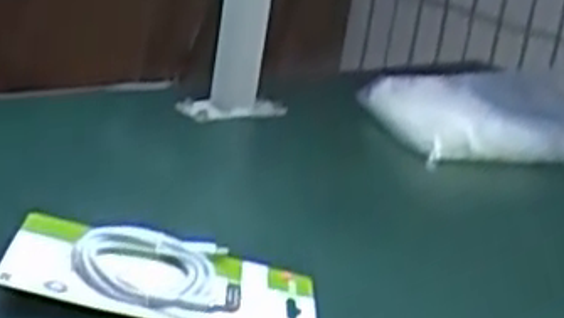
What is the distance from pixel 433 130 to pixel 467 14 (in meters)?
0.897

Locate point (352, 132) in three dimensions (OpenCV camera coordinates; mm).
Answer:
(57, -22, 891)

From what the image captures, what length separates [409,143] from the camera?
2.905ft

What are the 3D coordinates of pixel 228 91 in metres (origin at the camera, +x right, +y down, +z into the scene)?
(-0.047, -0.058, 0.960)

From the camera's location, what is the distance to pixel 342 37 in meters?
1.853

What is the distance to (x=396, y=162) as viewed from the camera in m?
0.869

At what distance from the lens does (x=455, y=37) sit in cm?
174.9

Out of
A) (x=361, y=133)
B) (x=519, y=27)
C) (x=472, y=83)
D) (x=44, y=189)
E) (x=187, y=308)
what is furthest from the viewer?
(x=519, y=27)

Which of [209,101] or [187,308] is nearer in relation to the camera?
[187,308]

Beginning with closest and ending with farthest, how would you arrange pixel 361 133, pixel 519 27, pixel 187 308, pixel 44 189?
pixel 187 308, pixel 44 189, pixel 361 133, pixel 519 27

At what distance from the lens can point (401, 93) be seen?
95.6 cm

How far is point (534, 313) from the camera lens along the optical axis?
69.4 centimetres

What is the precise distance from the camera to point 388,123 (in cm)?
89.9

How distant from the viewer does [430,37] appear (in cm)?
175.7

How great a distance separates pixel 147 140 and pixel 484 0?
973 millimetres

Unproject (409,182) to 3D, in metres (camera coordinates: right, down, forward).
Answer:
(0.099, 0.018, 0.856)

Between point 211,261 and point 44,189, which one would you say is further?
point 44,189

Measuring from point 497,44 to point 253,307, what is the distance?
3.767 feet

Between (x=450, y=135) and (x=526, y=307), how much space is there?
0.223 meters

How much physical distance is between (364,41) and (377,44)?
2.5 centimetres

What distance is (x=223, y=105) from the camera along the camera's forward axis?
97.3cm

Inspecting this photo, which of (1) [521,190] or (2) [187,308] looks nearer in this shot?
(2) [187,308]

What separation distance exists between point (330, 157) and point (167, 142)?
0.427 feet
